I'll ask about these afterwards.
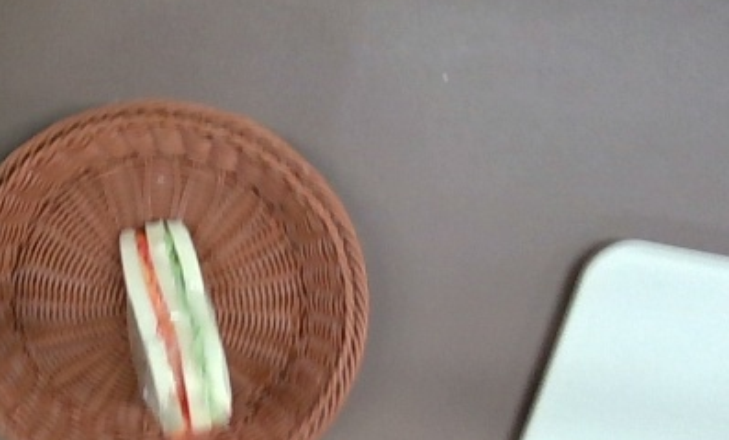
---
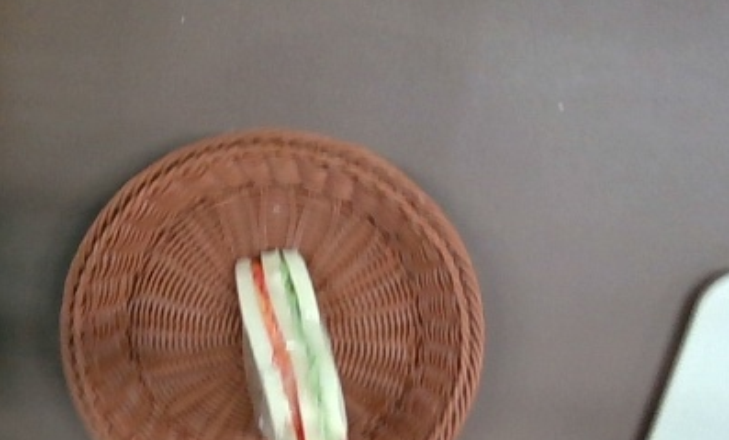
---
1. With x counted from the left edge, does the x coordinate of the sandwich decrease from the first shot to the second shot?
no
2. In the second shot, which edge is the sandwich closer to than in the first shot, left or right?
right
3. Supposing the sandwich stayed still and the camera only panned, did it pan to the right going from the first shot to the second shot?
no
